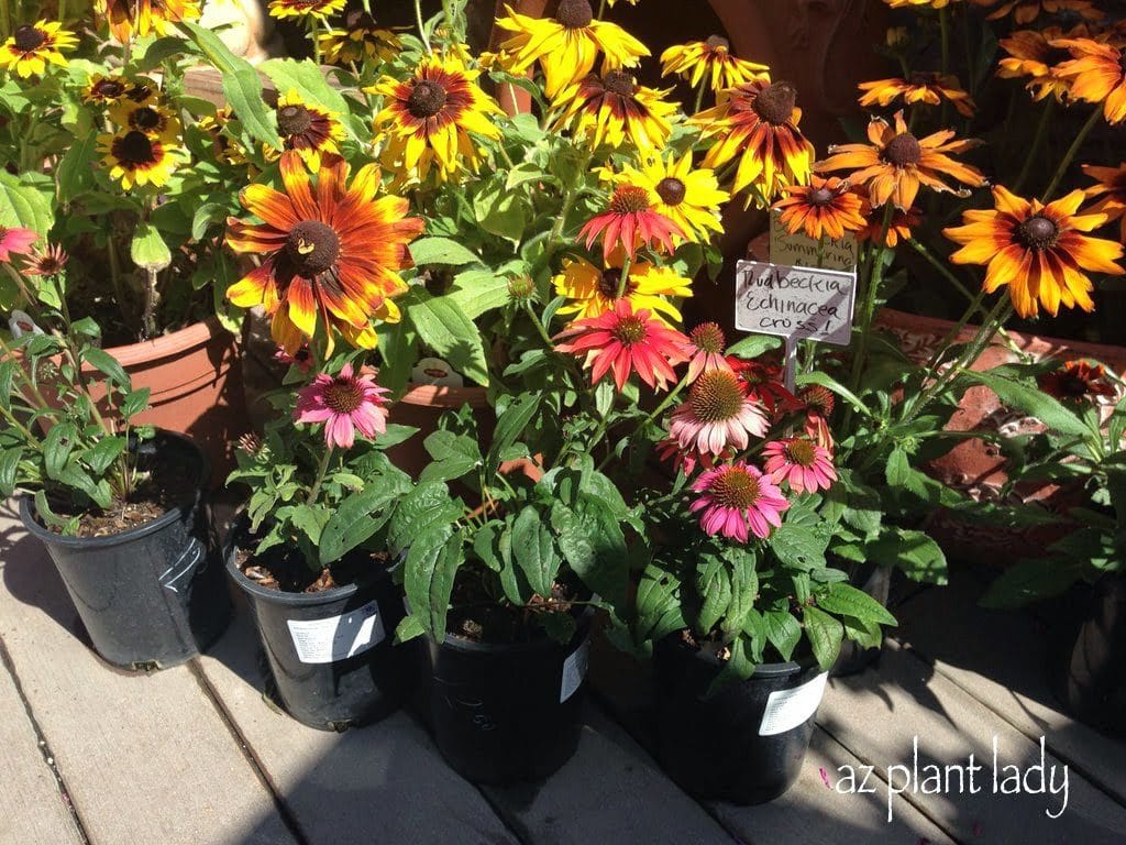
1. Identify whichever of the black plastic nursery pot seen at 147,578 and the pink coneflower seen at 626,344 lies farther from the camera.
black plastic nursery pot
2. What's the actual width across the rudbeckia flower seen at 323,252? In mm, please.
127
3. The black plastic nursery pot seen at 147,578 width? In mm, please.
186
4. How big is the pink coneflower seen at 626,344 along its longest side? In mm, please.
85
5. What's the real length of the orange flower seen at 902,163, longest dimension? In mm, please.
115
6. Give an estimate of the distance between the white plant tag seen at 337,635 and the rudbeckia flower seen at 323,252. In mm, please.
374
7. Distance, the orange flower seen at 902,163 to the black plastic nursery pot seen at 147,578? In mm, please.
719
